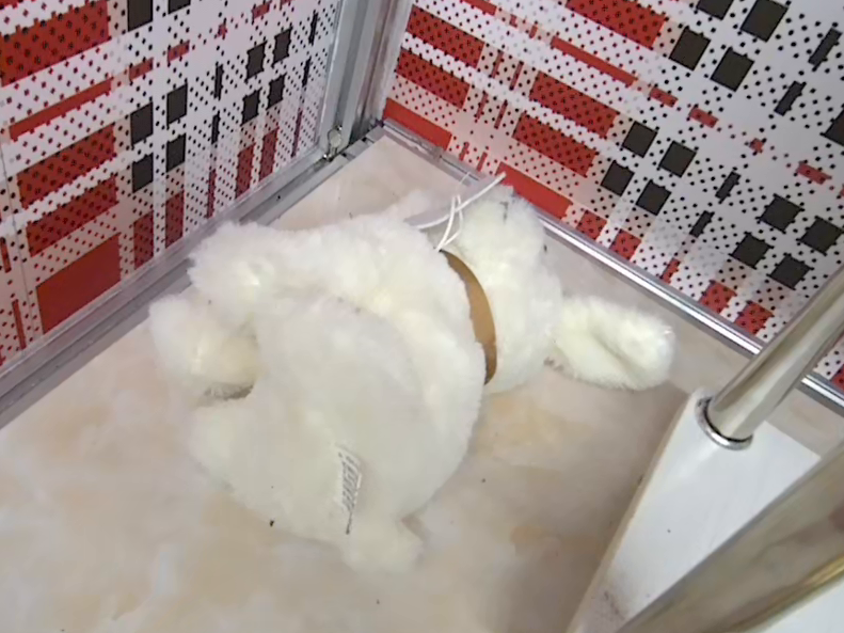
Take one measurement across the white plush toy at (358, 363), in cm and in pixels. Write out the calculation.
Physical size ~ 21.1 cm
Endpoints: (209, 472), (541, 231)
Apparent size = sqrt((541 - 209)**2 + (472 - 231)**2) = 410 px
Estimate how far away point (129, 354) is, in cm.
41.1
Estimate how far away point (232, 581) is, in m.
0.345
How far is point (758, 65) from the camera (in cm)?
47.2
